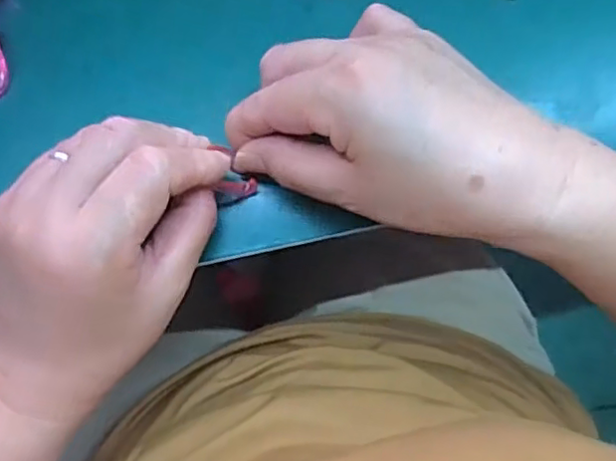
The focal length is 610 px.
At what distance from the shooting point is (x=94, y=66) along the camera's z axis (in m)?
0.305

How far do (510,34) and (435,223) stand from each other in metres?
0.144

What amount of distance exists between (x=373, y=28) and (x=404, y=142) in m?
0.083

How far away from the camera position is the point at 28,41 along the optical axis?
30.7 cm

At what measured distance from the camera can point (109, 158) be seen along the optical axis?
0.770 feet

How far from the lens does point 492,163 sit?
22.5cm

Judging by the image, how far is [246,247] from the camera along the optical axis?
306mm

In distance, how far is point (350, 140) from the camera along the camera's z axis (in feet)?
0.766

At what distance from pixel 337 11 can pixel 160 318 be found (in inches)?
7.04

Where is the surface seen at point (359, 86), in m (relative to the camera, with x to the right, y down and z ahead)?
(0.019, -0.054, 0.227)

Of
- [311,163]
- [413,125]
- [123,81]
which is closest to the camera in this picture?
[413,125]

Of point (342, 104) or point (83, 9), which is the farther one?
point (83, 9)

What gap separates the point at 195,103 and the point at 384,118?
0.394 ft

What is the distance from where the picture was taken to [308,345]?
0.363 meters

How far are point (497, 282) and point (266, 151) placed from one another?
29.9cm

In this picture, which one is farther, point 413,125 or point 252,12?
point 252,12

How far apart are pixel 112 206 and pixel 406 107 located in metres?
0.113

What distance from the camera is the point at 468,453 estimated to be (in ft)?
0.726

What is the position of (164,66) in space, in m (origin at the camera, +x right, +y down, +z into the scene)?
(-0.073, -0.083, 0.310)

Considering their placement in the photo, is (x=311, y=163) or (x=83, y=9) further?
(x=83, y=9)

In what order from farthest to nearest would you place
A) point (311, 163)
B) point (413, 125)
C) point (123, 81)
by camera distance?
point (123, 81) → point (311, 163) → point (413, 125)

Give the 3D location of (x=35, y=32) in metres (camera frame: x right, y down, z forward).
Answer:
(-0.138, -0.100, 0.308)

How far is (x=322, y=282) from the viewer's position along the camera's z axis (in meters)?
0.506
